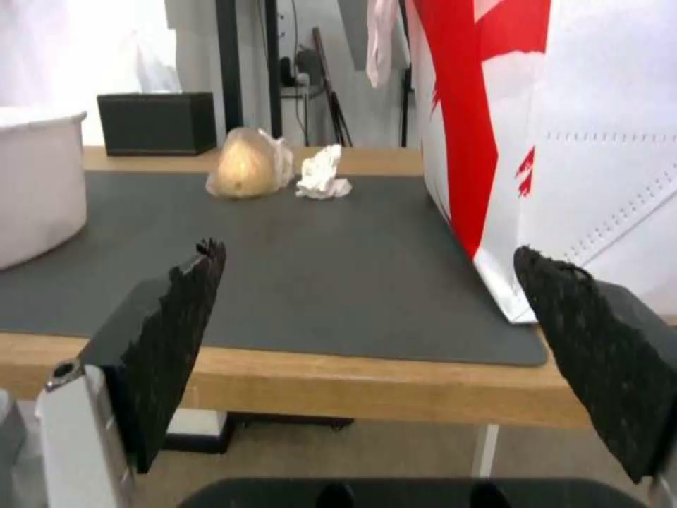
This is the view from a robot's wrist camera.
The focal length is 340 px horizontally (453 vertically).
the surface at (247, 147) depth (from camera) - 0.480 meters
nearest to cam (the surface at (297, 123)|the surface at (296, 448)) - the surface at (296, 448)
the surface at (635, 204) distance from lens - 0.205 meters
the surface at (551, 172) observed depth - 0.212 meters
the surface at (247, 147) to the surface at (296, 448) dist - 0.918 meters
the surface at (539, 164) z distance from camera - 0.213 meters
